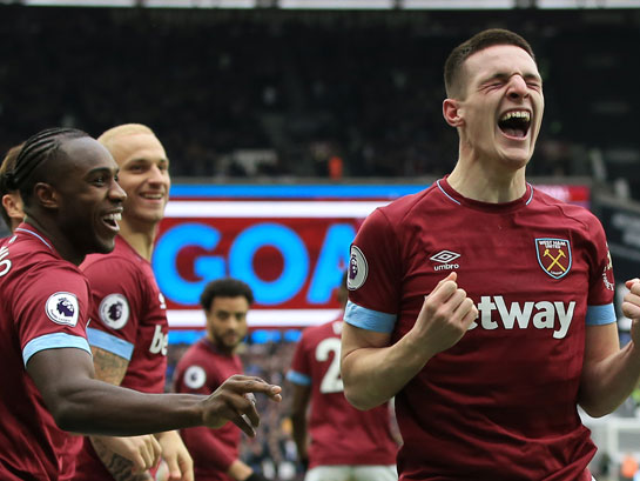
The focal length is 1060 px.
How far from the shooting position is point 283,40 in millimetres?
33788

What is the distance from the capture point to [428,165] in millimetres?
29952

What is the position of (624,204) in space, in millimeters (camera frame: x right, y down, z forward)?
(4884, -585, 16841)

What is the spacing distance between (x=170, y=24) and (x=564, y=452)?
3172 cm

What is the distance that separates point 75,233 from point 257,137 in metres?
27.8

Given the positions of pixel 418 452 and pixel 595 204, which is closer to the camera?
pixel 418 452

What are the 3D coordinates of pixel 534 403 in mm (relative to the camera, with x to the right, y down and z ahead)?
(672, 511, 3291)

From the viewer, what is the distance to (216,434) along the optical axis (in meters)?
6.69

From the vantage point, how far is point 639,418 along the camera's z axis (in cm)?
1813

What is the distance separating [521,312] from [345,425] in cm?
436

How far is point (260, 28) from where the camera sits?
33.8 m

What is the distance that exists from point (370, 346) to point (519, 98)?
3.06 feet

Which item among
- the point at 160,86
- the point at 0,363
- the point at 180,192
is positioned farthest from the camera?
the point at 160,86

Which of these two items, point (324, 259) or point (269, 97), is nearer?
point (324, 259)

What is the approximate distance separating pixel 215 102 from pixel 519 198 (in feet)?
95.7

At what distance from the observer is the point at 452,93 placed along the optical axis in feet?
11.7

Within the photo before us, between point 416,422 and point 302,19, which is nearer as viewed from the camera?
point 416,422

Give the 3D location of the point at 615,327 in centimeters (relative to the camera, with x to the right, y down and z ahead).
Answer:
(102, 30, 363)

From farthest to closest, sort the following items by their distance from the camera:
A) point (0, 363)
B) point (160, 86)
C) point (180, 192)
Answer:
point (160, 86) → point (180, 192) → point (0, 363)

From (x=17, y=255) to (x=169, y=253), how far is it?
10.5 m

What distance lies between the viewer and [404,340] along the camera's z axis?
311 cm

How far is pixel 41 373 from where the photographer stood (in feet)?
9.51

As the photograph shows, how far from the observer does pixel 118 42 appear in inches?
1302
